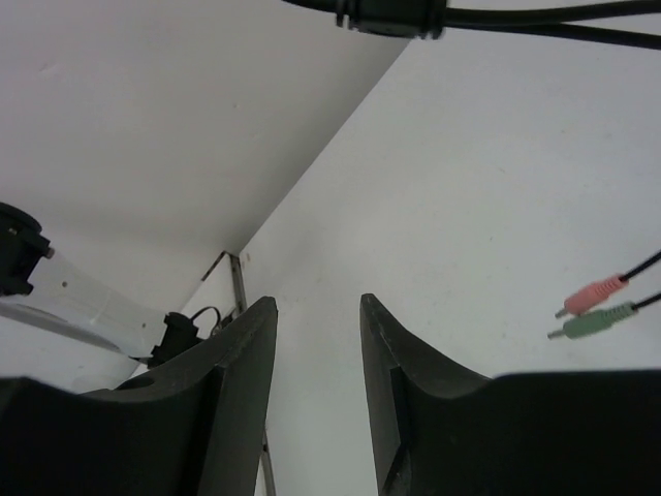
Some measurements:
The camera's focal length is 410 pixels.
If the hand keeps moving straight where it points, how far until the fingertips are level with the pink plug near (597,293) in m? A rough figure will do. 0.08
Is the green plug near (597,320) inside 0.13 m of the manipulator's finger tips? No
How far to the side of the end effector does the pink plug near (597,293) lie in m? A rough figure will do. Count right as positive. 0.20
